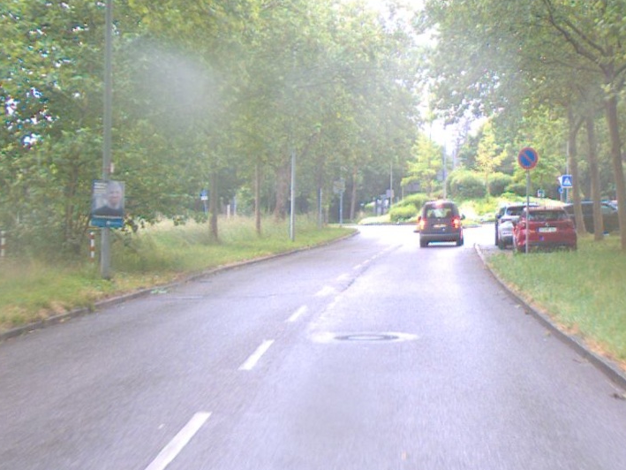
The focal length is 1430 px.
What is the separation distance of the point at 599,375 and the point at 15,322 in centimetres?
887

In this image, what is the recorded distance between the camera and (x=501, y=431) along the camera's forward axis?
9.92 metres

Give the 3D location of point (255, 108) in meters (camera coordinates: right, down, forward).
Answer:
(-1.98, -4.21, 50.00)

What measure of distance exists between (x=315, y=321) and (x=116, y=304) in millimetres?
6241

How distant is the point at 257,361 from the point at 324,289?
12.6 metres

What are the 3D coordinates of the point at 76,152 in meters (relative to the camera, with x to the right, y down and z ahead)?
(-5.03, -1.69, 30.94)

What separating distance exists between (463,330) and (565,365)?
3864 millimetres

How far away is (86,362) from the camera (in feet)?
49.5

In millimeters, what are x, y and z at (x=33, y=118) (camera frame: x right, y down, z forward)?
(-7096, -2839, 36993)

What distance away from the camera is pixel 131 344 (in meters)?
16.9

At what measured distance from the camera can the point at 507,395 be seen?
1182 cm

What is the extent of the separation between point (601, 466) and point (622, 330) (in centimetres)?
673

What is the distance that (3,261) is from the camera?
2848 cm

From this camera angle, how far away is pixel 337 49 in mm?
52360

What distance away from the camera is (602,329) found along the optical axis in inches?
587

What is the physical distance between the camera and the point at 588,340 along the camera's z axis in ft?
49.6

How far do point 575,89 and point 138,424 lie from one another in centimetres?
690

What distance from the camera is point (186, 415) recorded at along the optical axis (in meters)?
10.8
